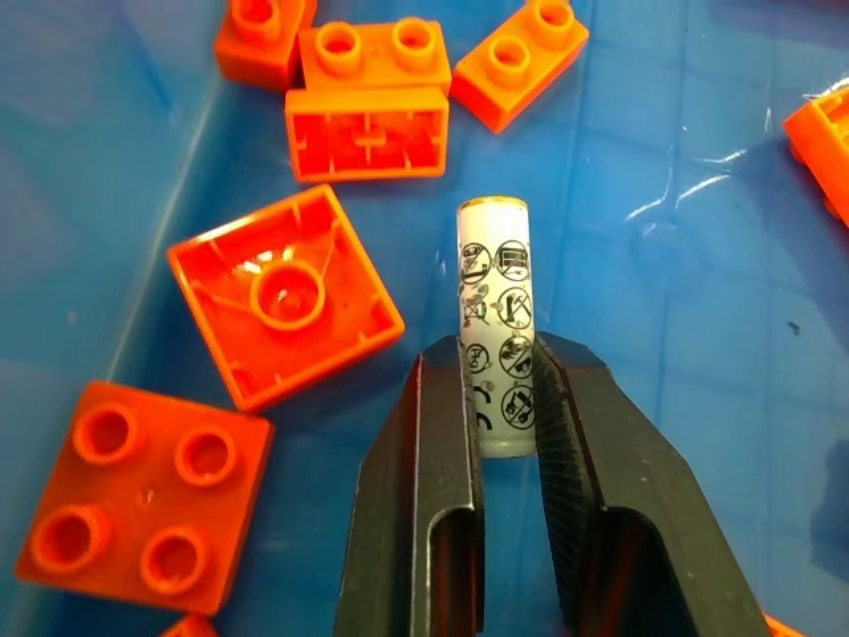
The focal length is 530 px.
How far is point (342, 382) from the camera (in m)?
0.109
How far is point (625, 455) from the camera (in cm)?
6.5
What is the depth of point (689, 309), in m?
0.127
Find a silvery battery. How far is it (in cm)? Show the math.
Position in the image: (495, 272)
Opposite edges: (494, 196), (498, 456)
Apparent size = √((498 − 494)² + (456 − 196)²) = 260 px
Real size ≈ 5.1 cm
Depth = focal length × real size / apparent size = 530 × 5.1 / 260 = 10.4 cm
